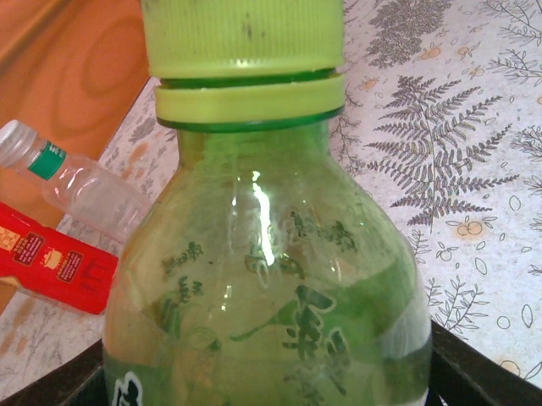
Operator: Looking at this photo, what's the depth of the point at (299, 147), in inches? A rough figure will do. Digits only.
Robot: 3
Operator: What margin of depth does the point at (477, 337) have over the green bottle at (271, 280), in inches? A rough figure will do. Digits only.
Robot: 4
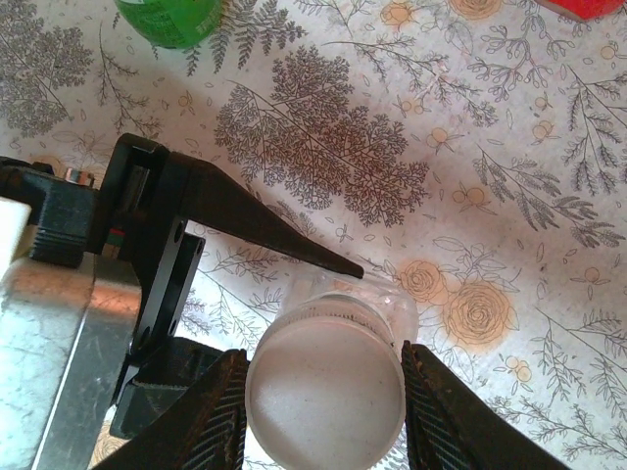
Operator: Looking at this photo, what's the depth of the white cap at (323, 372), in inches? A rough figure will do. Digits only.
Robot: 3
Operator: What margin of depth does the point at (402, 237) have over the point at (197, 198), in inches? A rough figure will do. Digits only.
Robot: 5
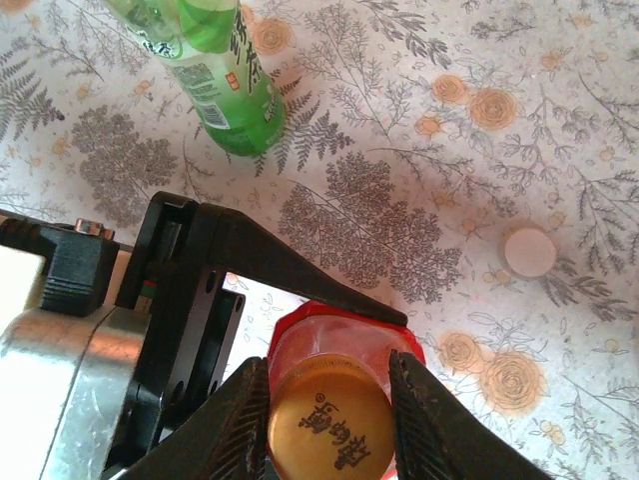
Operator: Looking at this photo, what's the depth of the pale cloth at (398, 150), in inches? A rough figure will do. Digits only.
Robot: 13
